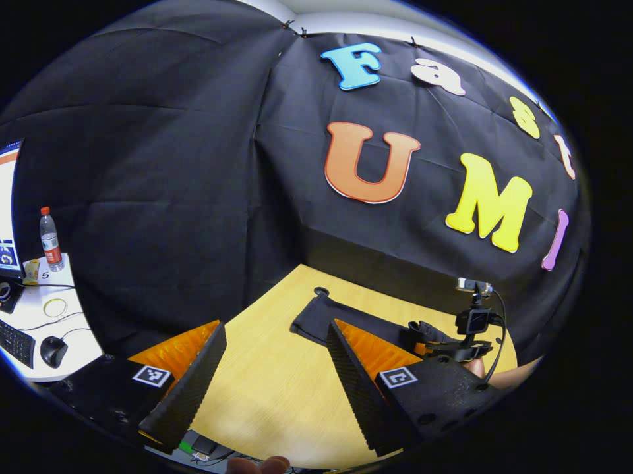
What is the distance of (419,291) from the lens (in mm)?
688

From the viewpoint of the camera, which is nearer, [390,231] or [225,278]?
[390,231]

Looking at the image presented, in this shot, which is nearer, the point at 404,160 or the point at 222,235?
the point at 404,160

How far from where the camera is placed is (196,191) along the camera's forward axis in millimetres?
584

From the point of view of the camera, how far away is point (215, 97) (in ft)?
1.60

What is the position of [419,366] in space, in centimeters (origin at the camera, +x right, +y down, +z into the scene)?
(5.1, 6.6, 7.2)

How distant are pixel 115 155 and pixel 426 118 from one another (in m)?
0.98

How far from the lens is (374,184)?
2.149ft

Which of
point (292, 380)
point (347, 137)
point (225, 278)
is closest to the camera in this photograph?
point (292, 380)

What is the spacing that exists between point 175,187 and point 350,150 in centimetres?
58.3

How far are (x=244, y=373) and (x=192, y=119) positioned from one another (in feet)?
2.53

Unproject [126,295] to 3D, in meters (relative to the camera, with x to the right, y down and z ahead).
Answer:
(-0.657, 0.236, 0.487)

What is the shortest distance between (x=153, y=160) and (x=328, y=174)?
0.57m

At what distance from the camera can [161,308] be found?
61.1 centimetres

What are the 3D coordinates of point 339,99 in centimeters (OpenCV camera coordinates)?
(11.0, -58.1, 62.7)

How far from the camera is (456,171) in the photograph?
55.4 cm

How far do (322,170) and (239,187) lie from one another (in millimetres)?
306

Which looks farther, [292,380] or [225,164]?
[225,164]

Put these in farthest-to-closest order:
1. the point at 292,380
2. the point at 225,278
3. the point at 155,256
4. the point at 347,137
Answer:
the point at 225,278 → the point at 347,137 → the point at 155,256 → the point at 292,380

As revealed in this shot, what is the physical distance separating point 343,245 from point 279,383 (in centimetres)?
53.0

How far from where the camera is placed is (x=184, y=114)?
17.43 inches

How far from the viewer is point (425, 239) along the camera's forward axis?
2.077 ft

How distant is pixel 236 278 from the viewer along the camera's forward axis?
83.4cm
